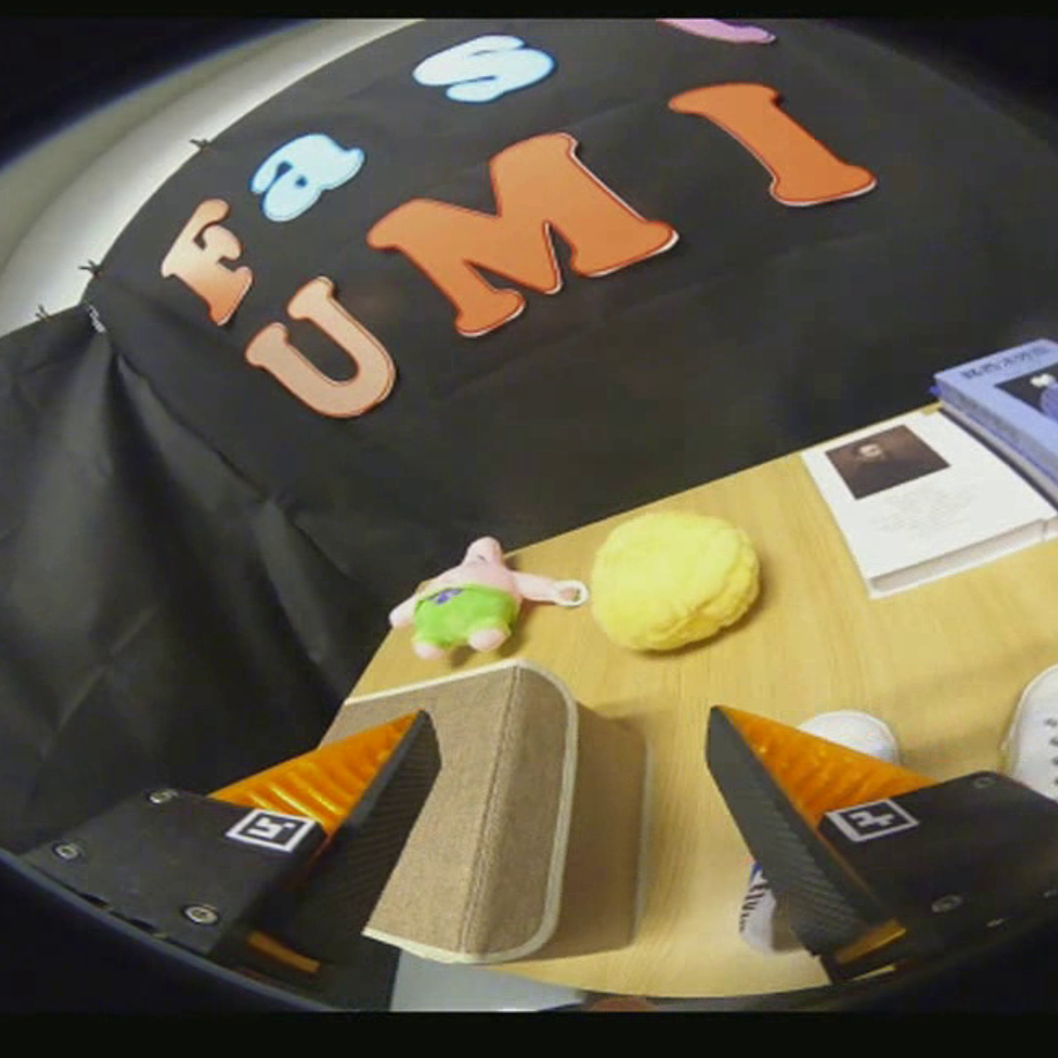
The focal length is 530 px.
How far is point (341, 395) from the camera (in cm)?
86.8
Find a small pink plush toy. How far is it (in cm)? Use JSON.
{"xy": [464, 602], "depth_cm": 61.5}
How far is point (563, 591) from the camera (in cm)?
66.4
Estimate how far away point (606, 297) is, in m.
0.68
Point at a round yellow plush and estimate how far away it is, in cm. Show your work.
Location: (674, 570)
Edge pixels: (591, 580), (758, 580)
Size in the image = 758 - 591 = 167 px
Physical size ≈ 14.7 cm
Depth = focal length × physical size / size in the image = 530 × 14.7 / 167 = 46.7 cm
